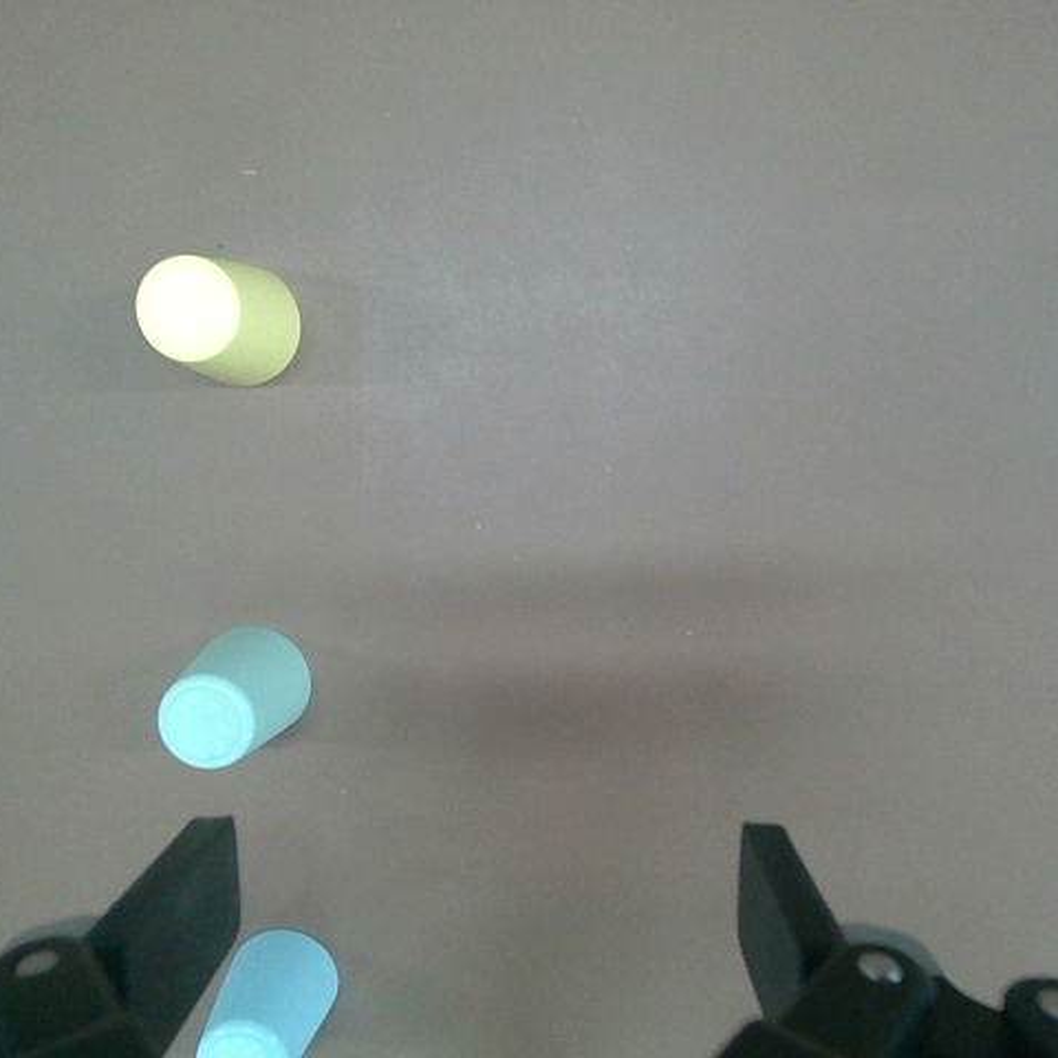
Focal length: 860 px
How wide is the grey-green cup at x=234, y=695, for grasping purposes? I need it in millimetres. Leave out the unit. 67
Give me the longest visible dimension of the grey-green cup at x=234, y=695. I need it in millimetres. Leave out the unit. 98
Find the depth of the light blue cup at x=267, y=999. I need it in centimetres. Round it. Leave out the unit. 53
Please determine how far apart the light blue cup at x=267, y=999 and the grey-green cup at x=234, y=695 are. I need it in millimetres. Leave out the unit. 206
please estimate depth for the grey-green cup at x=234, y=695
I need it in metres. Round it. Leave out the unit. 0.49
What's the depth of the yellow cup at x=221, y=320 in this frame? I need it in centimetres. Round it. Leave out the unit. 45
